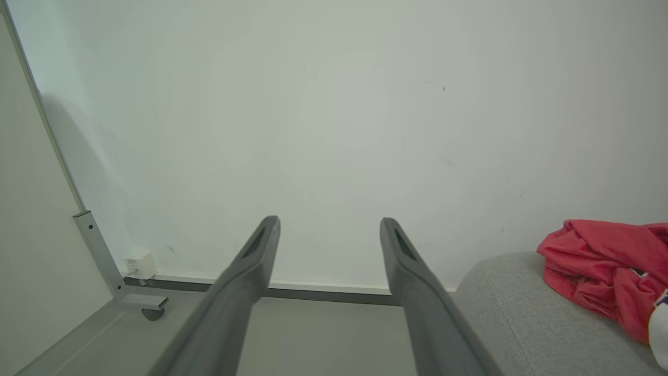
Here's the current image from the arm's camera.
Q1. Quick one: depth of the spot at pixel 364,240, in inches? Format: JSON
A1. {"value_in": 28.3}

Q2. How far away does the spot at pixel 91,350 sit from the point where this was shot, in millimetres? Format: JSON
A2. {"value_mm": 730}

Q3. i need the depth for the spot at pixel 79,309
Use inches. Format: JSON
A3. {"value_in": 28.3}

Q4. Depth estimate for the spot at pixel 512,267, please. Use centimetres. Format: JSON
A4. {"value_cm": 37.7}

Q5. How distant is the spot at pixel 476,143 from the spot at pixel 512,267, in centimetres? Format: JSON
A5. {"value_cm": 30.0}

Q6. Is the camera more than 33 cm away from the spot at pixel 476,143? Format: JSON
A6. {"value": true}

